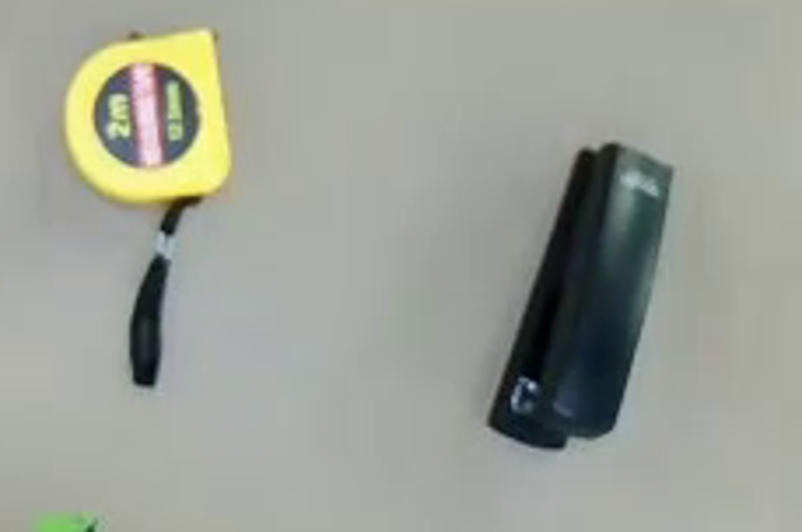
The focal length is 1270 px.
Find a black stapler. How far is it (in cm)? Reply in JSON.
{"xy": [565, 372], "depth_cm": 44.7}
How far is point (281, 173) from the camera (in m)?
0.458
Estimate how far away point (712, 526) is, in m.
0.485
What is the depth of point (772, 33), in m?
0.527
